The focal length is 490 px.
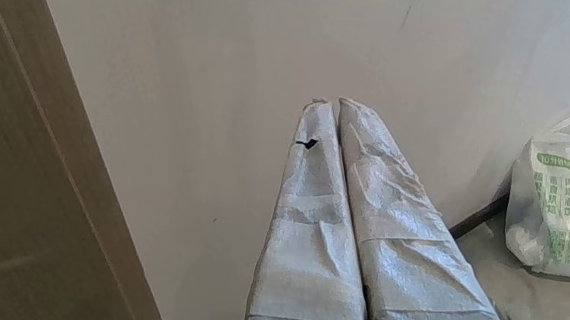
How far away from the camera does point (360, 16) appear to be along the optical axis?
50.1 cm

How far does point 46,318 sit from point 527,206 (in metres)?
0.979

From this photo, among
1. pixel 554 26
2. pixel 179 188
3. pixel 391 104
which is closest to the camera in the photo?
pixel 179 188

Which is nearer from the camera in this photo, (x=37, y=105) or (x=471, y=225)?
(x=37, y=105)

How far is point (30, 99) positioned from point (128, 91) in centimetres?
22.4

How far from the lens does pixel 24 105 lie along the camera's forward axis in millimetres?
192

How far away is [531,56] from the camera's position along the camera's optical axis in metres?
0.756

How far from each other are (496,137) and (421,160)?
0.202 meters

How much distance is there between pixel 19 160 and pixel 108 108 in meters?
0.214

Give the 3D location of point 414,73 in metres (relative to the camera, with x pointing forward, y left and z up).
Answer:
(0.616, -0.164, 0.110)

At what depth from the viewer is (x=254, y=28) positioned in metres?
0.440

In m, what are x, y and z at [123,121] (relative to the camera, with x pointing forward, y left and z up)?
(0.428, 0.140, 0.033)

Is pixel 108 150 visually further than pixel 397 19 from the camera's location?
No

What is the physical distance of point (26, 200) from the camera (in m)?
0.220

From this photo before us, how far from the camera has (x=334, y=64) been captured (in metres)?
0.527

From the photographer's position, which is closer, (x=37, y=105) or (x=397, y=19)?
(x=37, y=105)

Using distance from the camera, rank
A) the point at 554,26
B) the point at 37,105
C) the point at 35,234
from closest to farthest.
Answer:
the point at 37,105 < the point at 35,234 < the point at 554,26

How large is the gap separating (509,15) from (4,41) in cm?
64.0

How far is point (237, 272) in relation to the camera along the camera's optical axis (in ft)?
2.267

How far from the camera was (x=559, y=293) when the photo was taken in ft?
3.292

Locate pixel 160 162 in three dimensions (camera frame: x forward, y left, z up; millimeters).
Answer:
(482, 121, -2)

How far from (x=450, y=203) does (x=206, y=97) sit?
0.667m

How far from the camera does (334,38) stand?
0.502 metres
